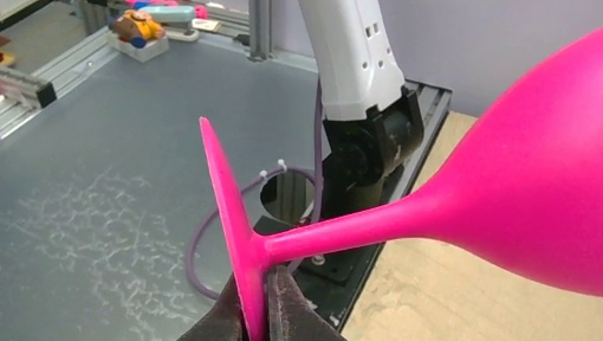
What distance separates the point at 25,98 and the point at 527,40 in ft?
2.247

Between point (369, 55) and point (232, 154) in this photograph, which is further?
point (232, 154)

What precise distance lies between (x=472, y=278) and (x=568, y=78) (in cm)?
42.8

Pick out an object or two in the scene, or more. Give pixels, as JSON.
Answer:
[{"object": "thin disc", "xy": [224, 201]}]

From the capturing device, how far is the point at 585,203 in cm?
12.1

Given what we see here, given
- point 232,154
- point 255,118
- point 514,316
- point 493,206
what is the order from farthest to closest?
point 255,118
point 232,154
point 514,316
point 493,206

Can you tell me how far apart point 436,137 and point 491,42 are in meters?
0.147

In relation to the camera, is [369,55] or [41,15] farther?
[41,15]

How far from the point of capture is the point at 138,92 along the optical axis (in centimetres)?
74.8

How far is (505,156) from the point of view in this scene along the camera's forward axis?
130mm

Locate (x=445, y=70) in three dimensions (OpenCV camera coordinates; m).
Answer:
(0.205, -0.142, 0.771)

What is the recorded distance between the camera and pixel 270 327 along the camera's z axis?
0.096 meters

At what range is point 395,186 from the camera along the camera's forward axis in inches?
24.45

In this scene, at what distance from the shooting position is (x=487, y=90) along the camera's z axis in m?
0.754

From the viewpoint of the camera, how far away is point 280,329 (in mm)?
92

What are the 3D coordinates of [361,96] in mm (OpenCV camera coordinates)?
(49, -61, 447)

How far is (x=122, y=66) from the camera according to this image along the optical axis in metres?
0.805

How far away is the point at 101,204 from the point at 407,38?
0.486m
